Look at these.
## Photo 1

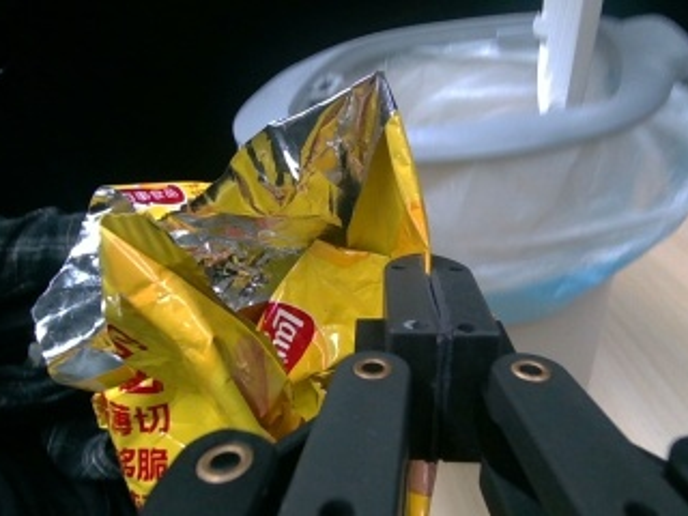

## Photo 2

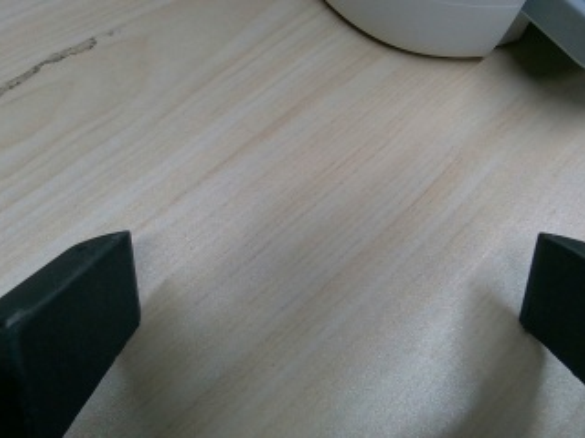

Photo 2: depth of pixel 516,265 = 10.3 centimeters.
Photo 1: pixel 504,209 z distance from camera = 18.0 centimeters.
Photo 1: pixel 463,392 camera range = 8.1 centimeters.
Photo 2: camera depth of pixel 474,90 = 13.1 centimeters.
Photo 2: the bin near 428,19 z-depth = 11.9 centimeters.
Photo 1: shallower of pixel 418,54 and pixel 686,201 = Pixel 686,201.
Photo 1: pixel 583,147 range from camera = 16.8 centimeters.
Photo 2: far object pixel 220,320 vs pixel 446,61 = Pixel 446,61.
